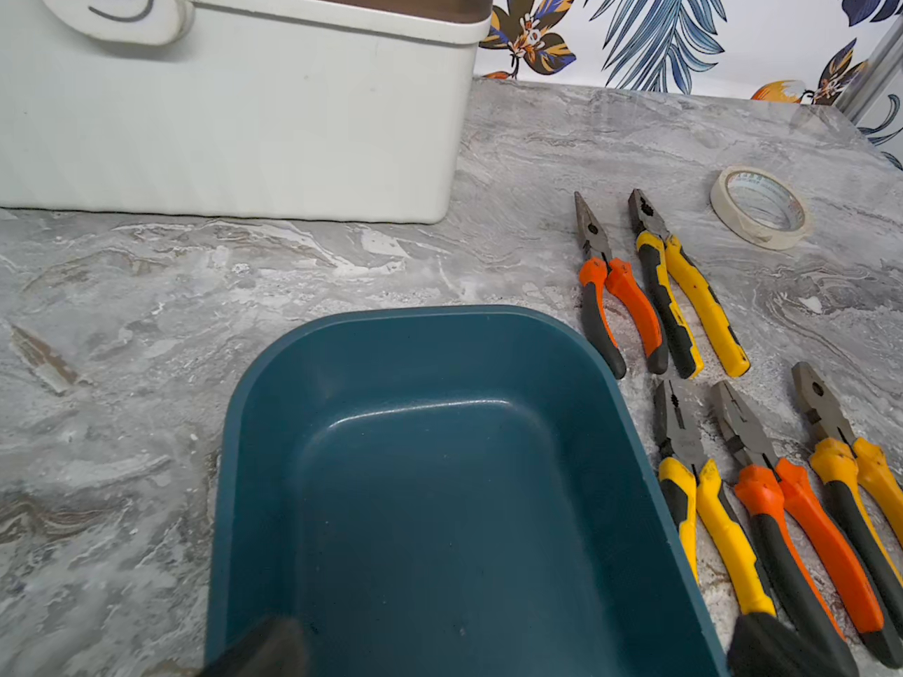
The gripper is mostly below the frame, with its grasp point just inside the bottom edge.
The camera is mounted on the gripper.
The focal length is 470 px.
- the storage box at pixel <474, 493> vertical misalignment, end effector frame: down 3 in
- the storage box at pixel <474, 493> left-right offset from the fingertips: left 1 in
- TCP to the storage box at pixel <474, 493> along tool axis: 5 in
